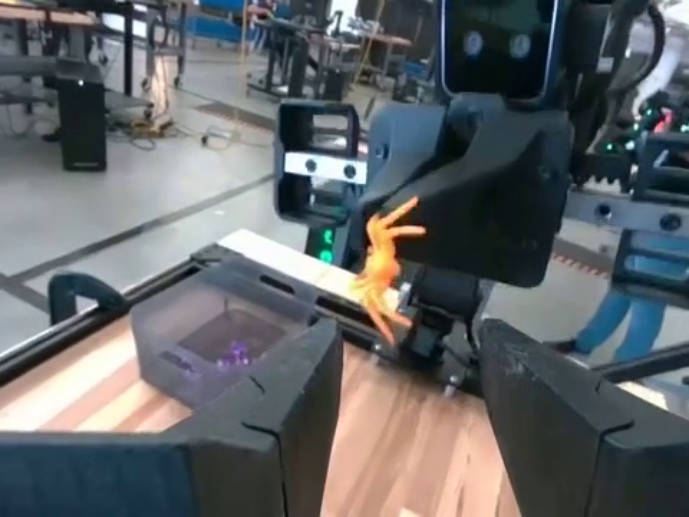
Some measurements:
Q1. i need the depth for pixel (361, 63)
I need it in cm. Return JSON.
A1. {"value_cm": 514.1}

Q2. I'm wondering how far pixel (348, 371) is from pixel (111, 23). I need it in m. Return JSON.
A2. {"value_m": 4.221}

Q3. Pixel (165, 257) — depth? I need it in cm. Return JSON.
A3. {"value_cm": 235.4}

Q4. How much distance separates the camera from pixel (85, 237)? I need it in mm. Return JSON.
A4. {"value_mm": 2378}

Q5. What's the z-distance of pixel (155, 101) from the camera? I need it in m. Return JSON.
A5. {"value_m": 4.298}

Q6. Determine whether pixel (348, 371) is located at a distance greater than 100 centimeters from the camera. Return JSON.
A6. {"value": false}

